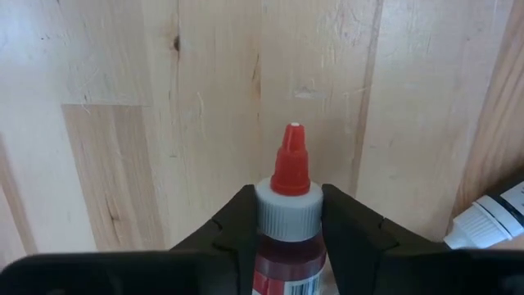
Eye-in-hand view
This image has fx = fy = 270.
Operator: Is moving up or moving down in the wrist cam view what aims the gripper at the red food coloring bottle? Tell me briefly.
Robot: Looks like down.
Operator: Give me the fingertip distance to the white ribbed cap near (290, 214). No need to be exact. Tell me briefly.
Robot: Looks like 2 centimeters.
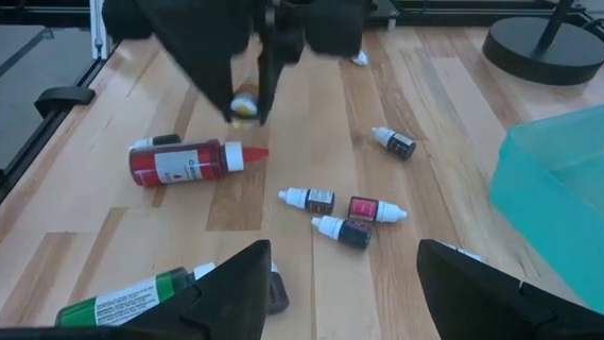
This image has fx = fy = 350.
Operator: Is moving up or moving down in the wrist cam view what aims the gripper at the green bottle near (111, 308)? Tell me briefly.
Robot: Looks like down.
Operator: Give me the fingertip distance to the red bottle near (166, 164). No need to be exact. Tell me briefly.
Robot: Looks like 24 centimeters.
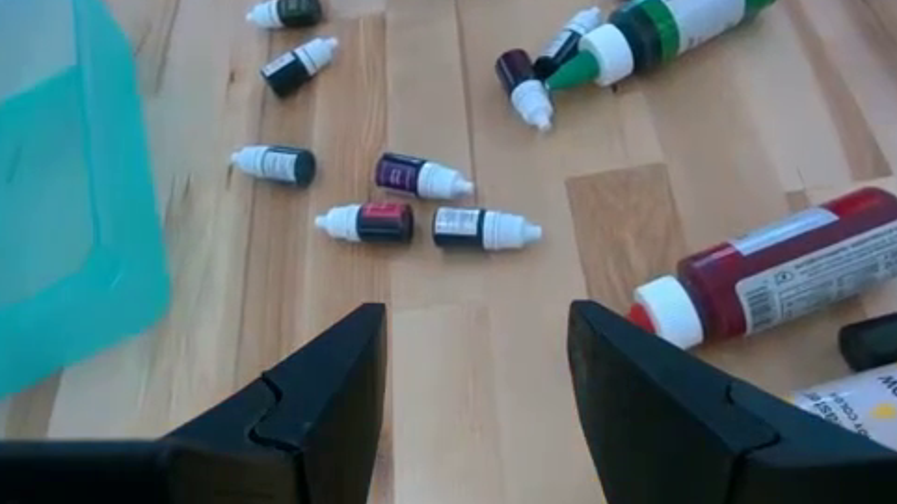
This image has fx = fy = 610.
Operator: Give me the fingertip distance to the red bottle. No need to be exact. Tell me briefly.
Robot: Looks like 15 centimeters.
